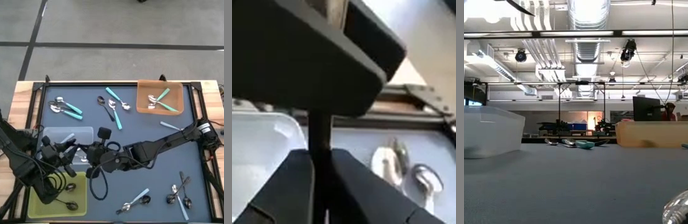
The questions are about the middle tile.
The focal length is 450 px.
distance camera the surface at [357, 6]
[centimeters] 11cm.
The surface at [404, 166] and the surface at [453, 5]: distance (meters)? 3.33m.
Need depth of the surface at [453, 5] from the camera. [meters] 3.67m.
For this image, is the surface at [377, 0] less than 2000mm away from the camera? No.
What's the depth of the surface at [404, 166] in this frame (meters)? 0.56m.
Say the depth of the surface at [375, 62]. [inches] 5in.
